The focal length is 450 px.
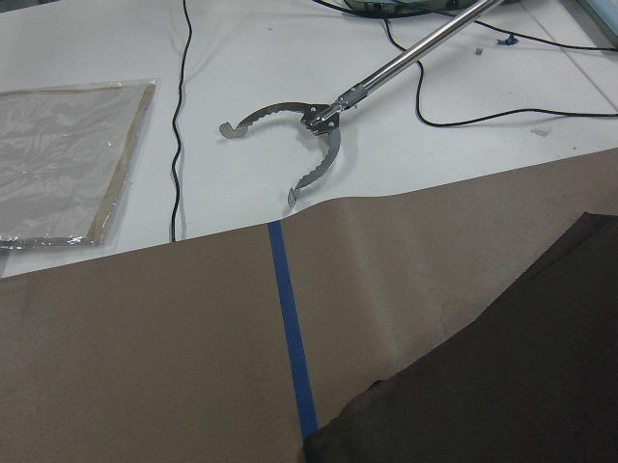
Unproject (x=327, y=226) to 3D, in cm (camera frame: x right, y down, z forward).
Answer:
(1.4, -0.6, 33.8)

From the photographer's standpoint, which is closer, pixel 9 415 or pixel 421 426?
pixel 421 426

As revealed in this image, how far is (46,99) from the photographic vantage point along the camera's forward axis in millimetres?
641

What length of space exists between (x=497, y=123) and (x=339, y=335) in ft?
1.213

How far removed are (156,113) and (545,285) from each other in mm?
519

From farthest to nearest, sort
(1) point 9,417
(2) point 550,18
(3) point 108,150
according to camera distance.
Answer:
(2) point 550,18
(3) point 108,150
(1) point 9,417

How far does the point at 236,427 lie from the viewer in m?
0.266

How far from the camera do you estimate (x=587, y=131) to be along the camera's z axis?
1.669 feet

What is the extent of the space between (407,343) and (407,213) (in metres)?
0.103

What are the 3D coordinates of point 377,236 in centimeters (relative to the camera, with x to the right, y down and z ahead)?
(5.0, 0.2, 33.1)

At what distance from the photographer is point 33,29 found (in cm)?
77.5

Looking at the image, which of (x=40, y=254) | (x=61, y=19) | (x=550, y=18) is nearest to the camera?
(x=40, y=254)

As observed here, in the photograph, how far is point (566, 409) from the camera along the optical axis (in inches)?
9.53

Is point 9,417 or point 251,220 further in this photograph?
point 251,220

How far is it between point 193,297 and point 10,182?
0.379 meters

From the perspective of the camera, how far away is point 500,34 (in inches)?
24.75

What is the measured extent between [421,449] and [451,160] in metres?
0.344

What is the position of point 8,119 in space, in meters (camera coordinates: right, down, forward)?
(-0.420, -0.161, 0.623)

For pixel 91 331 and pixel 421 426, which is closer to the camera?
pixel 421 426

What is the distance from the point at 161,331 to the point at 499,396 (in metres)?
0.217

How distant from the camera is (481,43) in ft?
2.036

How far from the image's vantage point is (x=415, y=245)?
0.323 metres

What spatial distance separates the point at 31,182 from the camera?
21.41 inches
